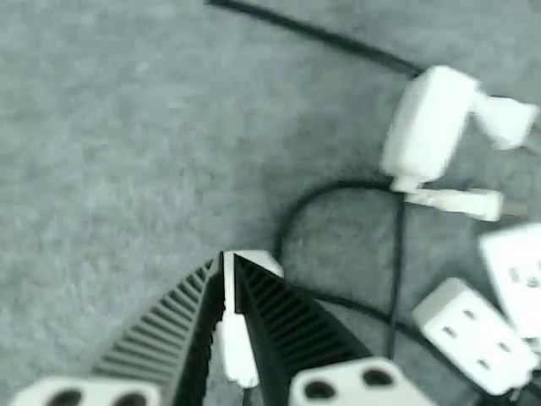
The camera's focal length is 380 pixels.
[INFO] the outlet socket at column 472, row 335 depth: 17.4 centimeters
[INFO] the outlet socket at column 472, row 335 aperture needed: 3.1 centimeters
